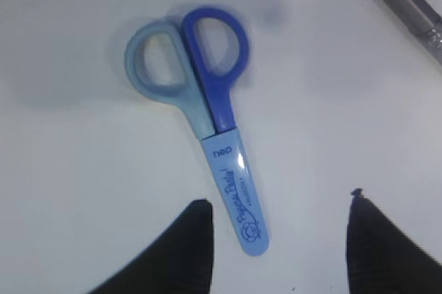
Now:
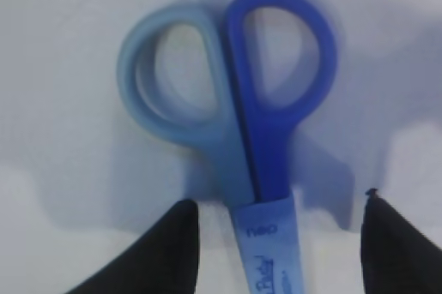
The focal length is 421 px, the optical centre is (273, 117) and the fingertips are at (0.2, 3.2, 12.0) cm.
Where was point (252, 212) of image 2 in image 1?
[214, 141]
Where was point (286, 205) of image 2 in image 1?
[234, 133]
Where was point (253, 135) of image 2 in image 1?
[208, 92]
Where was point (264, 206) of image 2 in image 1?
[221, 136]
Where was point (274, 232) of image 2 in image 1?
[230, 152]
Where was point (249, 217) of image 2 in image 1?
[213, 144]
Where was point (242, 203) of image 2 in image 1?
[207, 136]
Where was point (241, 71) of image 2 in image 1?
[196, 55]
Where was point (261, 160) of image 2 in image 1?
[215, 107]
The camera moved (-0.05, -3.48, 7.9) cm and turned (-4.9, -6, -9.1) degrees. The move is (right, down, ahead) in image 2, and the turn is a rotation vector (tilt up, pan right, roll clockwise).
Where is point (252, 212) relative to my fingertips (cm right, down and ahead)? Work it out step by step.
Match in image 1: (214, 141)
Lens distortion: small
Without the rotation = (214, 141) rotated by (4.9, 6, 9.1) degrees = (258, 99)
Disparity in y = 99 − 212 = -113 px
Pixels from centre = 99 − 117 = -18 px
Depth = (focal length × move down − pixels from centre × move ahead) ÷ disparity = (421 × (-3.48) − (-18) × 7.9) ÷ (-113) = (-1465.08 − (-142.2)) ÷ (-113) = -1322.88 ÷ (-113) = 11.7 cm
Right of the camera = (x − centre x) × depth ÷ focal length = (252 − 273) × 11.7 ÷ 421 = -0.6 cm
Down from the camera = (y − centre y) × depth ÷ focal length = (212 − 117) × 11.7 ÷ 421 = 2.6 cm
Offset = (right, down, depth) − fingertips = (-0.6, 2.6, 11.7) − (0.2, 3.2, 12.0) = (-0.8, -0.6, -0.3) cm
Between the fingers? yes
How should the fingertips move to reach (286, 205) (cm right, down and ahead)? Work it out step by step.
Match in image 1: (234, 133)
Lens distortion: small
Without the rotation = (234, 133) rotated by (4.9, 6, 9.1) degrees = (279, 94)
Disparity in y = 94 − 205 = -111 px
Pixels from centre = 94 − 117 = -23 px
Depth = (focal length × move down − pixels from centre × move ahead) ÷ disparity = (421 × (-3.48) − (-23) × 7.9) ÷ (-111) = (-1465.08 − (-181.7)) ÷ (-111) = -1283.38 ÷ (-111) = 11.6 cm
Right of the camera = (x − centre x) × depth ÷ focal length = (286 − 273) × 11.6 ÷ 421 = 0.4 cm
Down from the camera = (y − centre y) × depth ÷ focal length = (205 − 117) × 11.6 ÷ 421 = 2.4 cm
Offset = (right, down, depth) − fingertips = (0.4, 2.4, 11.6) − (0.2, 3.2, 12.0) = (0.2, -0.8, -0.4) cm
Between the fingers? yes
